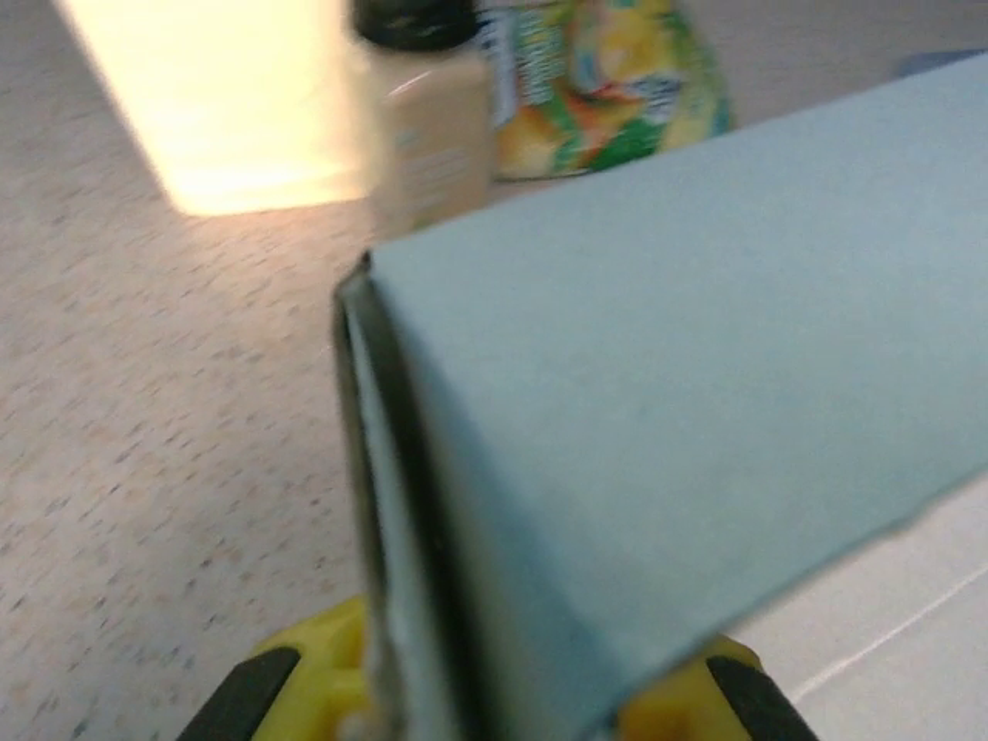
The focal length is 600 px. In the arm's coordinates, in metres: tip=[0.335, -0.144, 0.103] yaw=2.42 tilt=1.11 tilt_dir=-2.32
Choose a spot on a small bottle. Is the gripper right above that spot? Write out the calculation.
Small bottle: at (426, 76)
Where the gripper would land: (484, 687)
Error right in the picture ≈ -0.025 m
Error up in the picture ≈ 0.158 m
Picture right, in the arm's axes = (cos(yaw), sin(yaw)) = (cos(2.42), sin(2.42)) = (-0.751, 0.661)
Picture up, in the arm's axes = (-sin(yaw), cos(yaw)) = (-0.661, -0.751)
Move = error right × picture right + error up × picture up = -0.025 × (-0.751, 0.661) + 0.158 × (-0.661, -0.751) = (-0.086, -0.135) m
Target = tip + move = (0.335, -0.144) + (-0.086, -0.135) = (0.249, -0.279) m
Distance to move = √((-0.086)² + (-0.135)²) = 0.160 m
Lined up (within 0.02 m)? 0.160 ≥ 0.02, so no
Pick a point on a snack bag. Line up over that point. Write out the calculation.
Snack bag: at (605, 84)
Where the gripper would land: (484, 687)
Error right in the picture ≈ 0.050 m
Error up in the picture ≈ 0.252 m
Picture right, in the arm's axes = (cos(yaw), sin(yaw)) = (cos(2.42), sin(2.42)) = (-0.751, 0.661)
Picture up, in the arm's axes = (-sin(yaw), cos(yaw)) = (-0.661, -0.751)
Move = error right × picture right + error up × picture up = 0.050 × (-0.751, 0.661) + 0.252 × (-0.661, -0.751) = (-0.204, -0.156) m
Target = tip + move = (0.335, -0.144) + (-0.204, -0.156) = (0.131, -0.300) m
Distance to move = √((-0.204)² + (-0.156)²) = 0.257 m
Lined up before the move (within 0.02 m)? 0.257 ≥ 0.02, so no
